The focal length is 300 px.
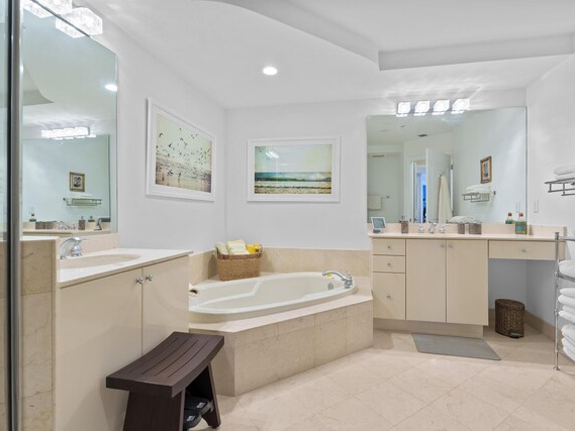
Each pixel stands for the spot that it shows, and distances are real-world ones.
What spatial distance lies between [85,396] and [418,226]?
2835 mm

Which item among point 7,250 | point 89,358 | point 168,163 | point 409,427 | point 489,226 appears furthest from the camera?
point 489,226

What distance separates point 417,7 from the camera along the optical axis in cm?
182

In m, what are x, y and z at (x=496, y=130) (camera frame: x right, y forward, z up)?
(2.02, 2.80, 0.82)

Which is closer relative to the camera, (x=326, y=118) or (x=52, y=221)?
(x=52, y=221)

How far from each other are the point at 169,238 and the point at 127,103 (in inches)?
39.7

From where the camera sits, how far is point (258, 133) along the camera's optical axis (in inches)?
130

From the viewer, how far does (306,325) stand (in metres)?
2.01

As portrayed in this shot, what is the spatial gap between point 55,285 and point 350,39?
2227 millimetres

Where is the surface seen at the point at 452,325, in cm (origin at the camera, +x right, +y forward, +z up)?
(145, 257, -97)

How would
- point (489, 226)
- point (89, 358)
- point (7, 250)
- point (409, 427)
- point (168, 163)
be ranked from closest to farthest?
point (7, 250) → point (89, 358) → point (409, 427) → point (168, 163) → point (489, 226)

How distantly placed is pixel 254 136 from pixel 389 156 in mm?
1470

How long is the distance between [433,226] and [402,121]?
1.10m

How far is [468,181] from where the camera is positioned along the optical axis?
9.44 feet

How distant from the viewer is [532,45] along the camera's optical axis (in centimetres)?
216

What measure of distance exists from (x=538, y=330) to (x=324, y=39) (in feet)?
9.93

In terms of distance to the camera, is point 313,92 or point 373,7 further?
point 313,92

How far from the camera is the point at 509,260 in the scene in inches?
110

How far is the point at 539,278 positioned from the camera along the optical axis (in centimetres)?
257

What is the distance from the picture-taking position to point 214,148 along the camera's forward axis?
3063mm

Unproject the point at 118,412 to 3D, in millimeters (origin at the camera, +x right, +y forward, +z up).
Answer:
(-681, 1231, -797)

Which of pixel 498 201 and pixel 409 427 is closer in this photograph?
pixel 409 427

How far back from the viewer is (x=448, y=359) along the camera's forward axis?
7.03ft
